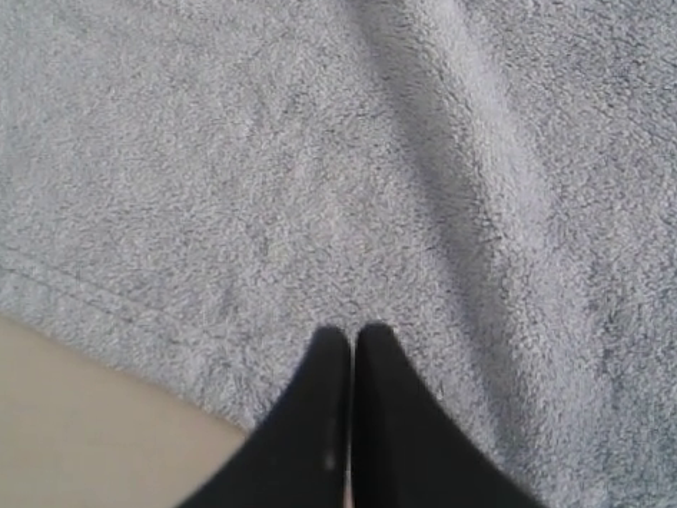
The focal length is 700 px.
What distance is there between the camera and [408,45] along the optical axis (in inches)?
9.27

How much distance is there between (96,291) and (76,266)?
12 mm

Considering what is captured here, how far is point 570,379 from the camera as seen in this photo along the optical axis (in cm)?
21.0

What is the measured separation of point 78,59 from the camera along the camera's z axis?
27.0 cm

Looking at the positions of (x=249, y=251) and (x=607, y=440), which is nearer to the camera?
(x=607, y=440)

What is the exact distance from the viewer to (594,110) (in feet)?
0.716

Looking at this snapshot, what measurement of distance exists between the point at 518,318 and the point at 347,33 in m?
0.113

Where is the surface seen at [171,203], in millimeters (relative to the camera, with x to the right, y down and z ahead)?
(-60, -18, 253)

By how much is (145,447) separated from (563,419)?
137 mm

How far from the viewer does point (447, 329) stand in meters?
0.224

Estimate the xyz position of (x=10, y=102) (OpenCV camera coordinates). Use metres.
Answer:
(-0.127, -0.059, 0.276)

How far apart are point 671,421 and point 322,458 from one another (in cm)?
15.8

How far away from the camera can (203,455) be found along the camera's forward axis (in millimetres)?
242

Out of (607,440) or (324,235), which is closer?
(607,440)

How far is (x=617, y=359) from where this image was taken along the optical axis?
208 millimetres

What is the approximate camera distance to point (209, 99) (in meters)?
0.254

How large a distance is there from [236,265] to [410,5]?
0.354ft

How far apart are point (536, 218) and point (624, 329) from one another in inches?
1.61

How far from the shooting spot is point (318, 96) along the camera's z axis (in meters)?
0.243

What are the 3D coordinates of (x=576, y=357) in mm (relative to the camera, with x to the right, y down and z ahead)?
(70, 30, 210)

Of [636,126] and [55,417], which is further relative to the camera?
[55,417]
